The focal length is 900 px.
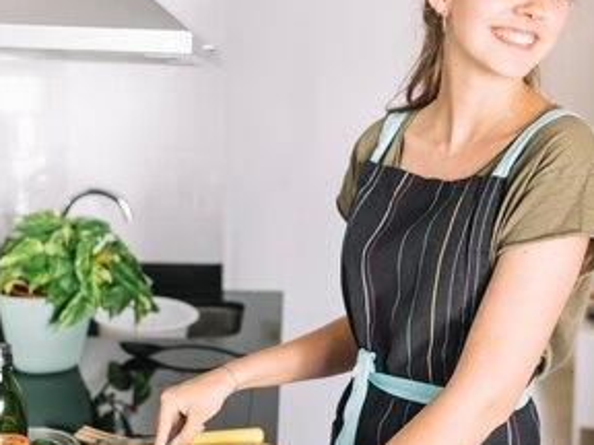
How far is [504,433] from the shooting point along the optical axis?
112 centimetres

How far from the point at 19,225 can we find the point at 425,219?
1162 mm

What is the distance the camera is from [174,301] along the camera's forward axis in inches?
97.9

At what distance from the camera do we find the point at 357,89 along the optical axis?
3051 millimetres

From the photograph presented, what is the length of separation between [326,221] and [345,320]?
70.4 inches

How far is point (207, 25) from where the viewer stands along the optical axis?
1.83m

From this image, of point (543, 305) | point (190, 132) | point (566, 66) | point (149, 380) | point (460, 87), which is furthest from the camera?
point (566, 66)

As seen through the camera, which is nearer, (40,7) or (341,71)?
(40,7)

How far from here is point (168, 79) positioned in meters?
2.78

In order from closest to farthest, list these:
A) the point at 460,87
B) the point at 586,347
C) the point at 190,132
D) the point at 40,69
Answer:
the point at 460,87 < the point at 40,69 < the point at 190,132 < the point at 586,347

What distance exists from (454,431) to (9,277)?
3.95 feet

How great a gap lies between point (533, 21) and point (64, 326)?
3.76 ft

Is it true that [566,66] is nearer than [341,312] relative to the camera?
No

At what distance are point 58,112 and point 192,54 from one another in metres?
1.44

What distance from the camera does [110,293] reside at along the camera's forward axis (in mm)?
1849

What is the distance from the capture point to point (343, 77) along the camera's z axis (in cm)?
305

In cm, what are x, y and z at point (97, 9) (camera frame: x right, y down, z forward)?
(-27, -29, 122)

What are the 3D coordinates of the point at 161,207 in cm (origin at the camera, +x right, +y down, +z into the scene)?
(-42, -5, 282)

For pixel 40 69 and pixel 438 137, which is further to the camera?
pixel 40 69

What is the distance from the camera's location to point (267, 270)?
125 inches

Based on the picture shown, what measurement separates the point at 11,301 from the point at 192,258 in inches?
41.2

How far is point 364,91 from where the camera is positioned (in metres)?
3.05

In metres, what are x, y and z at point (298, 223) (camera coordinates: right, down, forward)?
(0.00, 0.00, 3.14)
